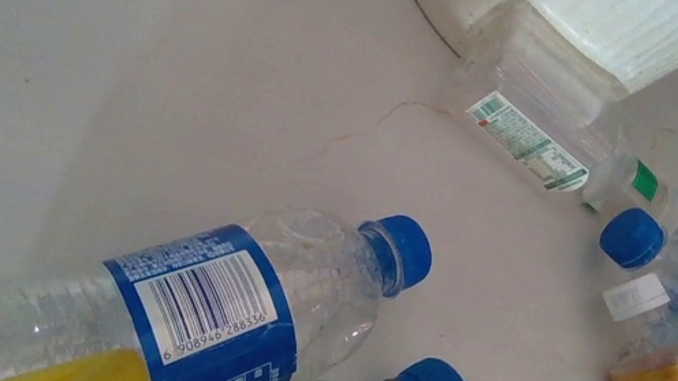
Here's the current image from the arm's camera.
Q: If the arm is centered on the blue cap near x=633, y=238 and needs to be centered on the blue-capped bottle near x=235, y=313, does it move left or right in the camera view?
A: Left
Q: If the gripper's shell got scuffed by the blue cap near x=633, y=238, which side, right or left in the camera's view, would the scuff most likely be on?
A: Right
Q: In a depth image where larger numbers mean farther from the camera, which would have the smaller value, the blue-capped bottle near x=235, y=313 or the blue cap near x=633, y=238?
A: The blue-capped bottle
Q: Moving straight from the camera at a steady speed, which of the blue cap near x=633, y=238 or the blue-capped bottle near x=235, y=313 would be reached later?
A: The blue cap
